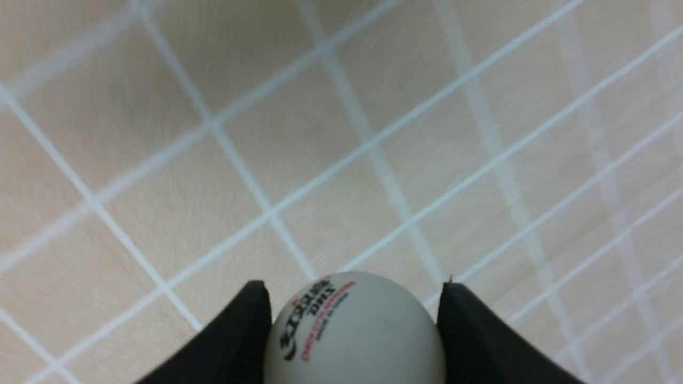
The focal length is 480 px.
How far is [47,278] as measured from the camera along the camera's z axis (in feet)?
0.56

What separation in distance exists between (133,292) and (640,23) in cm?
25.1

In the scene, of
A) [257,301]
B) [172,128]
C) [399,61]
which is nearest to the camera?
[257,301]

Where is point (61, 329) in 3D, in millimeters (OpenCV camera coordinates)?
(-104, 48, 178)

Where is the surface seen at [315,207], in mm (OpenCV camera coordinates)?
(-12, 4, 197)

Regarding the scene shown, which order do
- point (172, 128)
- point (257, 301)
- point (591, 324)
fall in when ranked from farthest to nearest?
point (591, 324)
point (172, 128)
point (257, 301)

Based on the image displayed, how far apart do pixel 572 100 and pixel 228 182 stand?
6.29 inches

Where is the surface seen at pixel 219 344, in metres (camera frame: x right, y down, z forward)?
(-0.022, 0.026, 0.085)

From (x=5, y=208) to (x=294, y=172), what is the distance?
9.9 cm

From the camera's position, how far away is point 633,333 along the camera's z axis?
0.903 ft

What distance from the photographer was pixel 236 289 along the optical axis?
0.20 meters

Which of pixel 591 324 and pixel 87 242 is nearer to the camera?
pixel 87 242

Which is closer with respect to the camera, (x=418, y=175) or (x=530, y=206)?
(x=418, y=175)

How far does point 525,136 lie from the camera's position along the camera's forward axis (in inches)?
8.68

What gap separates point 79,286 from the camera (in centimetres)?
17.6

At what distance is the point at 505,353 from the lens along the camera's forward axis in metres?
0.08

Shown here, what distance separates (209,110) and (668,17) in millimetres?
217

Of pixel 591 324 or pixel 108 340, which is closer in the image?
pixel 108 340

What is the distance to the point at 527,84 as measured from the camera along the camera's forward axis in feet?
0.70

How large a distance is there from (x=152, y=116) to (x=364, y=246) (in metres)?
0.10

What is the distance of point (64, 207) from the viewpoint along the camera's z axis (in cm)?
16.8

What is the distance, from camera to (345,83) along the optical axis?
7.39 inches

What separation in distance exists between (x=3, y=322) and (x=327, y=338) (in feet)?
0.47
